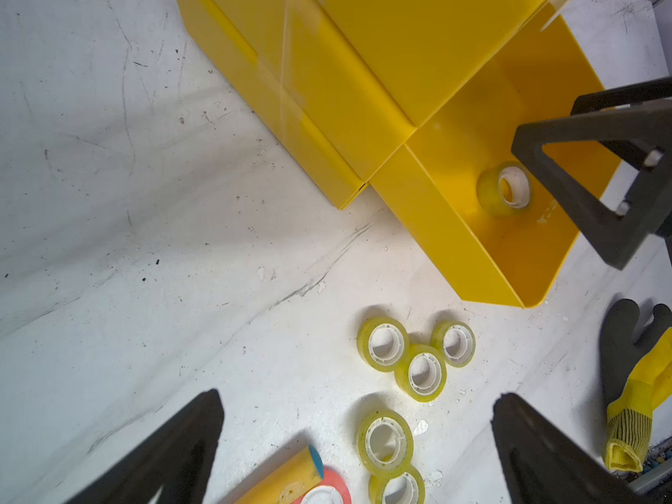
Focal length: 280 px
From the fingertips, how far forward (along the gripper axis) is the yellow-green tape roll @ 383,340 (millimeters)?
149 millimeters
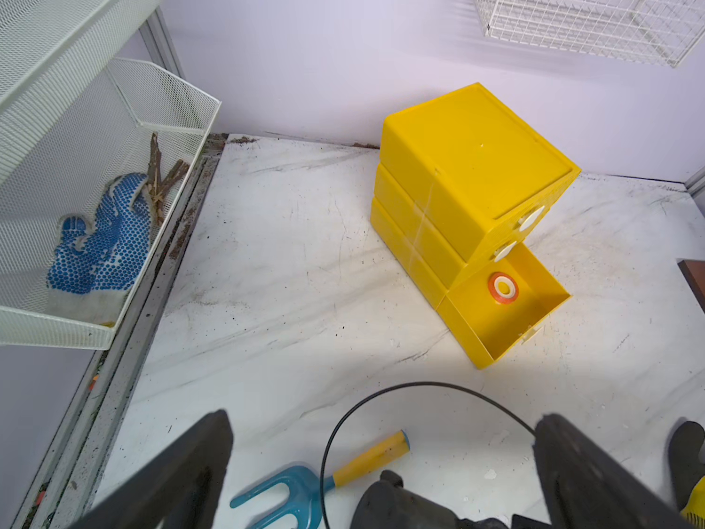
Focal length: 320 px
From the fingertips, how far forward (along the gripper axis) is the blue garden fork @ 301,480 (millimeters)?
165 millimeters
